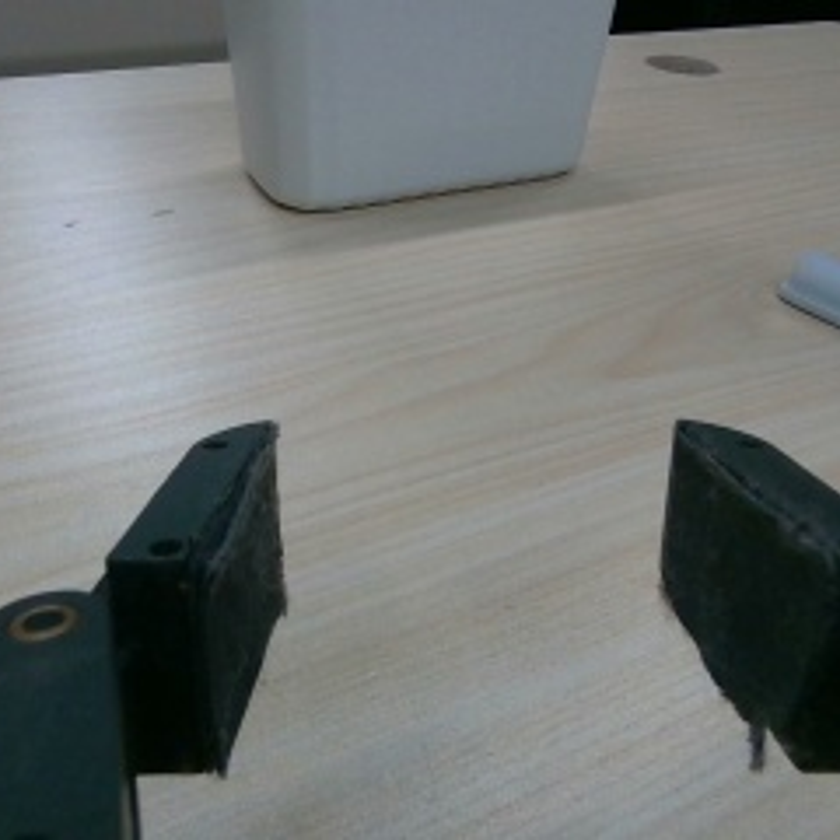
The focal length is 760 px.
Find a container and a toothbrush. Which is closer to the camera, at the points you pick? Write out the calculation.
Container: at (411, 96), depth ≈ 27.4 cm
Toothbrush: at (831, 288), depth ≈ 24.9 cm
Depths: 24.9 < 27.4
Closer: toothbrush
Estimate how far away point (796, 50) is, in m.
0.556
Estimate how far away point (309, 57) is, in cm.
25.2
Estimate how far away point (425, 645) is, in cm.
14.6
